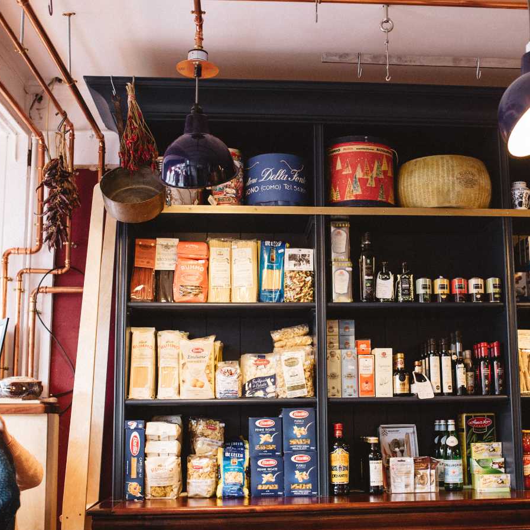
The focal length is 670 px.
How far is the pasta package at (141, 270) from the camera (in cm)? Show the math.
Opposite edges: (144, 238), (141, 301)
Real size ≈ 31.2 cm
Apparent size = √((144 - 141)² + (301 - 238)²) = 63 px
Depth = focal length · real size / apparent size = 670 · 31.2 / 63 = 331.8 cm
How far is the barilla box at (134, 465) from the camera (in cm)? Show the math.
Opposite edges: (135, 420), (134, 500)
Real size ≈ 38.0 cm
Apparent size = √((135 - 134)² + (500 - 420)²) = 80 px
Depth = focal length · real size / apparent size = 670 · 38.0 / 80 = 318.2 cm
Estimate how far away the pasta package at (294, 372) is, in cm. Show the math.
Opposite edges: (295, 347), (295, 398)
Real size ≈ 24.9 cm
Apparent size = 398 - 347 = 51 px
Depth = focal length · real size / apparent size = 670 · 24.9 / 51 = 327.1 cm
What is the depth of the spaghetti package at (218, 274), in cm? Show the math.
Opposite edges: (219, 238), (219, 303)
Real size ≈ 32.3 cm
Apparent size = 303 - 238 = 65 px
Depth = focal length · real size / apparent size = 670 · 32.3 / 65 = 332.9 cm
